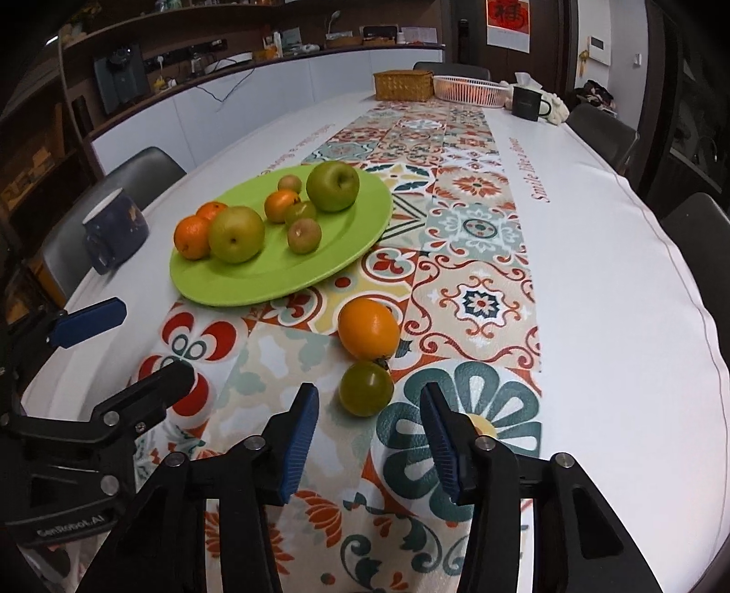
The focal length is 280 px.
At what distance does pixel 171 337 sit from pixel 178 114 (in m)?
1.13

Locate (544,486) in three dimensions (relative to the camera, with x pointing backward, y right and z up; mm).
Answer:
(-62, 54, -53)

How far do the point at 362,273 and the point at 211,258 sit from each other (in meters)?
0.14

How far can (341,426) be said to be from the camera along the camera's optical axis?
0.471 feet

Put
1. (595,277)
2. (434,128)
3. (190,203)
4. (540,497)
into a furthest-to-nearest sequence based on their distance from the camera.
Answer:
(434,128), (190,203), (595,277), (540,497)

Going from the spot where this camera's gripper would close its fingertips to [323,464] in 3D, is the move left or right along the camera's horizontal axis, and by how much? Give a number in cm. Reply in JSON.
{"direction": "left", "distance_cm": 2.5}

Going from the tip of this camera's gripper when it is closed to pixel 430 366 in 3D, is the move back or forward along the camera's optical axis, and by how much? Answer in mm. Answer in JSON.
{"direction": "forward", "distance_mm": 32}

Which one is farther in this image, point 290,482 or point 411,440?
point 411,440

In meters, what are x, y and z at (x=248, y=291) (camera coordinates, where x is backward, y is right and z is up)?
(-0.185, -0.085, 0.016)

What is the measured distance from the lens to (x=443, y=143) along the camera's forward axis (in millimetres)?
392

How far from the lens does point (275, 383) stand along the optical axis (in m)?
0.16

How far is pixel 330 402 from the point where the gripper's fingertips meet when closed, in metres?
0.04

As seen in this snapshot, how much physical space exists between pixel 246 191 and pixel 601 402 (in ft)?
1.31

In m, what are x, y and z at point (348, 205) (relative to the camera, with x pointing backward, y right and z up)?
(-0.249, -0.020, 0.101)

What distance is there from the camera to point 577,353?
0.15 metres

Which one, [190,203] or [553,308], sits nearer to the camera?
[553,308]

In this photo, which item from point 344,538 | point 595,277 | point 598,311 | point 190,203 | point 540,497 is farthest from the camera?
point 190,203

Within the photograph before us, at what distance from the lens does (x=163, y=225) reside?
0.32m

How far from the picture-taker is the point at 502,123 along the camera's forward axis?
1.662 ft

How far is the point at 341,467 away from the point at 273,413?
51mm

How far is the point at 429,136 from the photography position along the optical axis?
41.6 centimetres

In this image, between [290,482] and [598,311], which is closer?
[290,482]

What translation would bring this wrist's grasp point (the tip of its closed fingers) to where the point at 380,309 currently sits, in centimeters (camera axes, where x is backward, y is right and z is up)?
(-2.6, 0.5, 3.9)

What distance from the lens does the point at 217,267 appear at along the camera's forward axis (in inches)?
8.69

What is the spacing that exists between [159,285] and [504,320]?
0.32 m

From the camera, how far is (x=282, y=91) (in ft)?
4.00

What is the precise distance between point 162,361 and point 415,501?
0.666 feet
